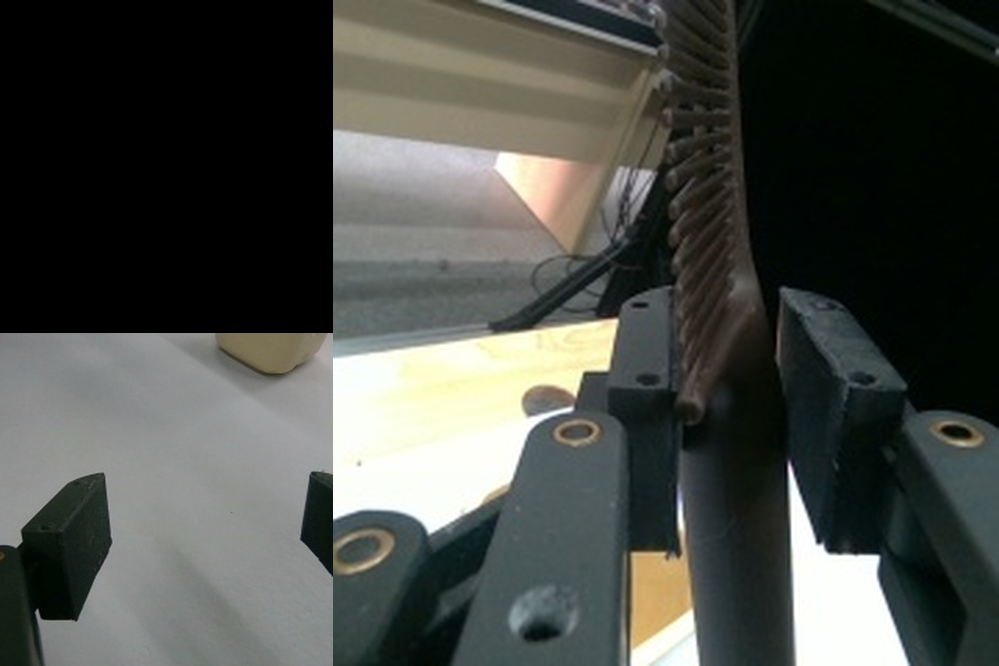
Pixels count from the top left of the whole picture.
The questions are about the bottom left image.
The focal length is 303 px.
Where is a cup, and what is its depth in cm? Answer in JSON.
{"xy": [269, 349], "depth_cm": 24.5}
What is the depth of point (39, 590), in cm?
7.5
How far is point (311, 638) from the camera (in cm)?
13.9
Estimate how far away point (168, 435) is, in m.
0.214
